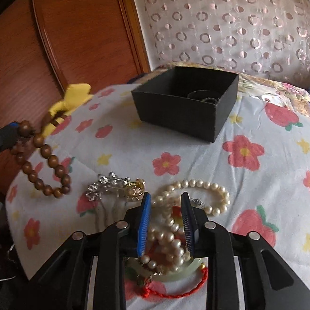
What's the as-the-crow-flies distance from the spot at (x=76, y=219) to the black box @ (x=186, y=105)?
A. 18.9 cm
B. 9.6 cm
A
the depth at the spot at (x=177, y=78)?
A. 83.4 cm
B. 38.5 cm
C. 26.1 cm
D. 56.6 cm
C
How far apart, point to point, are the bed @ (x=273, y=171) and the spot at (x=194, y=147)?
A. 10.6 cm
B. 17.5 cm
A
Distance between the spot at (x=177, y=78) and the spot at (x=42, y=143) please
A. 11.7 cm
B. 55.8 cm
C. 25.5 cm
C
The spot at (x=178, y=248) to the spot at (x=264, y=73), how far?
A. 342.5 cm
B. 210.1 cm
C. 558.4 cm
B
